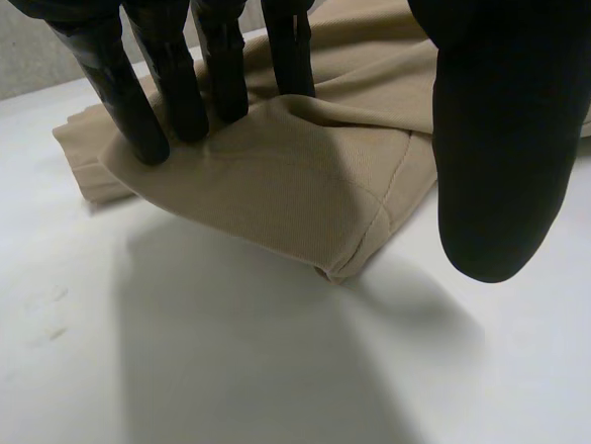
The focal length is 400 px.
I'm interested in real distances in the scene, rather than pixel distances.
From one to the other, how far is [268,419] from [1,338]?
11.7cm

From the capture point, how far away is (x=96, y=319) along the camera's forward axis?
0.506 feet

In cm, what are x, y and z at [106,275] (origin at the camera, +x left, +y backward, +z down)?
(8.5, -17.6, 2.4)

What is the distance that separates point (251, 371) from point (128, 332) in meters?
0.05

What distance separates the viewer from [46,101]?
1.694 feet

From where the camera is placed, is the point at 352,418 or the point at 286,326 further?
the point at 286,326

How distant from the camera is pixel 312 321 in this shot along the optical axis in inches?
5.38

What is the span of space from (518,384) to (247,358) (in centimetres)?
8.0

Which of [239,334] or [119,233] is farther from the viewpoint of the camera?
[119,233]

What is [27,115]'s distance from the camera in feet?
1.53

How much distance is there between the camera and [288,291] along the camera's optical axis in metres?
0.15

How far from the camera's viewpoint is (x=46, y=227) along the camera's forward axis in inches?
8.79

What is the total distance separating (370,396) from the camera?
0.11 m

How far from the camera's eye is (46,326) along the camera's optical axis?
15.5 cm

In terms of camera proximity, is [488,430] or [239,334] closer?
[488,430]

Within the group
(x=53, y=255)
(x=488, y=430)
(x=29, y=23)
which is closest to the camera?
(x=488, y=430)

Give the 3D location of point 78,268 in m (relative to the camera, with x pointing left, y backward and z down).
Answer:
(0.102, -0.184, 0.022)

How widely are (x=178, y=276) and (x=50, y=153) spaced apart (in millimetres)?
240

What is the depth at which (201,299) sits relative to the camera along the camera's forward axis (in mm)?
154

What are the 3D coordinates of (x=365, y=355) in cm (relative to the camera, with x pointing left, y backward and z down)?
(-2.2, -12.3, 4.2)

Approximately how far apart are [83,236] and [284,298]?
4.96 inches

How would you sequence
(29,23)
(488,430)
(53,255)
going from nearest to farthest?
1. (488,430)
2. (53,255)
3. (29,23)

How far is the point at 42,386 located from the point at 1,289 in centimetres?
7.4
